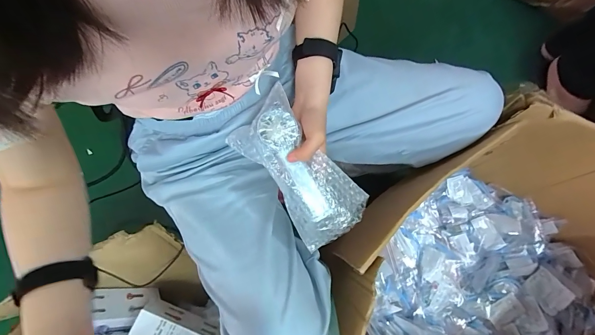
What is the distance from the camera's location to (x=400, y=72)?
501mm

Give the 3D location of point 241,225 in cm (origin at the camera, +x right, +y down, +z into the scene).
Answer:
(-7.7, 7.9, 41.2)

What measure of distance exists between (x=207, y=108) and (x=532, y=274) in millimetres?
730

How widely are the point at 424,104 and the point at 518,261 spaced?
1.355ft

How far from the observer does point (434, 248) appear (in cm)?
64.1

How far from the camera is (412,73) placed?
0.497 m

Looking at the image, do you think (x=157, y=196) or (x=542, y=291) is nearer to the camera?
(x=157, y=196)

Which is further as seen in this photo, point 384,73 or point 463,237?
point 463,237

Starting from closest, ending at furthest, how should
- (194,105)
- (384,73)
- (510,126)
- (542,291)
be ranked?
(194,105) → (510,126) → (384,73) → (542,291)

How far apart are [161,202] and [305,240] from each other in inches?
9.16

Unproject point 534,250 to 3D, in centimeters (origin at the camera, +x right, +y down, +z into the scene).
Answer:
(48.4, 17.0, 61.6)

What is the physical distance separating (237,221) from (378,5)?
3.176ft

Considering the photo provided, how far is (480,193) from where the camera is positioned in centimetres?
67.9

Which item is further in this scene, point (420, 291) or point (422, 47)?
point (422, 47)

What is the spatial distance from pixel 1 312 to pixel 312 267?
51.7 centimetres

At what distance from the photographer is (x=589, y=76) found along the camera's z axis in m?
0.810

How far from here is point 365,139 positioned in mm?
546

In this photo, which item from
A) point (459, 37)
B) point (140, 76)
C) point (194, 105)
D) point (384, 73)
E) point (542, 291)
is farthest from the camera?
point (459, 37)

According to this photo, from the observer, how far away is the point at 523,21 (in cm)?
94.6

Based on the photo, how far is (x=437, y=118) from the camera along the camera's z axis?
0.497 meters

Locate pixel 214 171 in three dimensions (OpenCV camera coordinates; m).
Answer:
(-0.123, 0.006, 0.450)

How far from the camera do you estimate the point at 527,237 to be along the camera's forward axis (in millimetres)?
630

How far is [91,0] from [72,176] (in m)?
0.244
